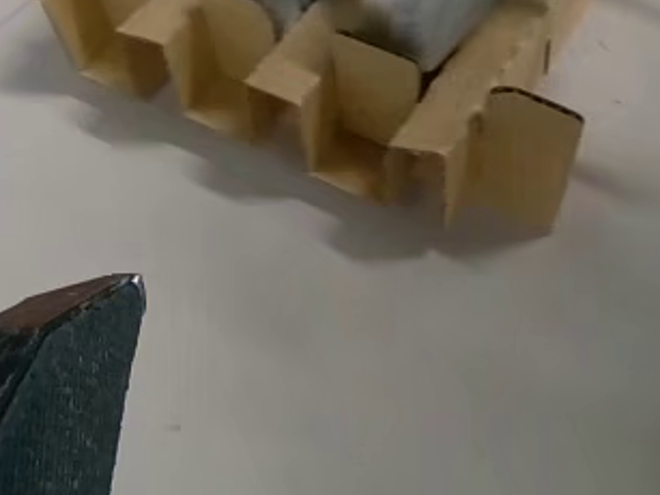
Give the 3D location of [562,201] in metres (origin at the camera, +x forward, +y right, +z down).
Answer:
(0.219, 0.060, -0.012)

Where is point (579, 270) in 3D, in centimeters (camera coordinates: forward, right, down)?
(22.3, 6.6, 0.6)

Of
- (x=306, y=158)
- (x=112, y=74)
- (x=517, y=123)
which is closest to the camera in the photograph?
(x=517, y=123)

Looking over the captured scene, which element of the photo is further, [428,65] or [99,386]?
[428,65]

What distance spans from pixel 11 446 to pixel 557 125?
16.0 centimetres

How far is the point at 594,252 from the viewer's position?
0.226m

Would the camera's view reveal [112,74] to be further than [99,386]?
Yes

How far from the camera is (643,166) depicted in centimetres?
24.3

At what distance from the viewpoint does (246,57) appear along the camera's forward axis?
0.809ft

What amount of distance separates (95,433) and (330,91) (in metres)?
0.156

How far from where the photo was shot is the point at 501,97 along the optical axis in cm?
20.2

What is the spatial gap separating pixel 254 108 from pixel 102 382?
17.0 cm

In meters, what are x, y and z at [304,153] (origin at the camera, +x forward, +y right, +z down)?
(0.235, -0.007, -0.025)

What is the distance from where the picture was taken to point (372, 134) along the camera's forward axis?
0.237 m

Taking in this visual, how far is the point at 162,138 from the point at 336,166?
56 mm

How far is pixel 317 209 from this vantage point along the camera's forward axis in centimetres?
23.9

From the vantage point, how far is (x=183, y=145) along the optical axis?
0.840ft

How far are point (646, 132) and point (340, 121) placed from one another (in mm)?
92

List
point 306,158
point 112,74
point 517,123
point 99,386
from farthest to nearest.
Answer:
point 112,74 > point 306,158 > point 517,123 > point 99,386

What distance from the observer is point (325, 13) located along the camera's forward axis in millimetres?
229

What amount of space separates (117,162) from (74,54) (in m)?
0.040

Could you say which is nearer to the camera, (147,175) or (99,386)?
(99,386)

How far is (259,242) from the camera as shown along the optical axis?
0.766 feet
